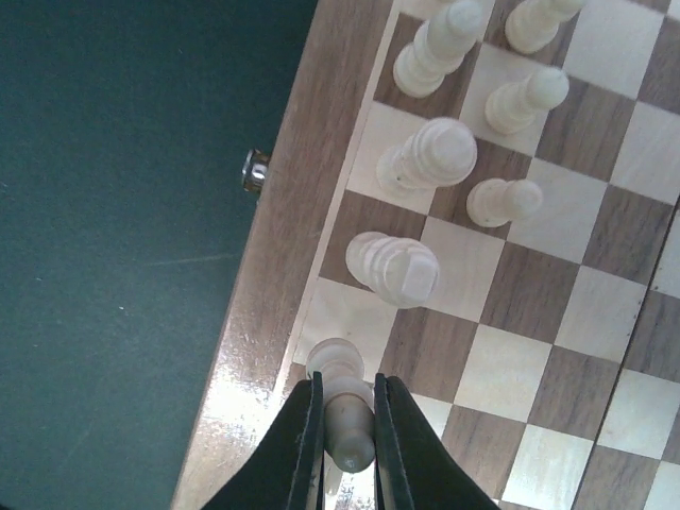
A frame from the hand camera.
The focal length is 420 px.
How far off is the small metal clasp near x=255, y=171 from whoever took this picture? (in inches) 5.6in
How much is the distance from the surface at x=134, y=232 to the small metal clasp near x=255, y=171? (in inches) 2.1in
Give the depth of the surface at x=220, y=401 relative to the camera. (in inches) 5.5in
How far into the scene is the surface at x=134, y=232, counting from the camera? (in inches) 6.1in
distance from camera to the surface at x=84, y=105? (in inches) 5.9in
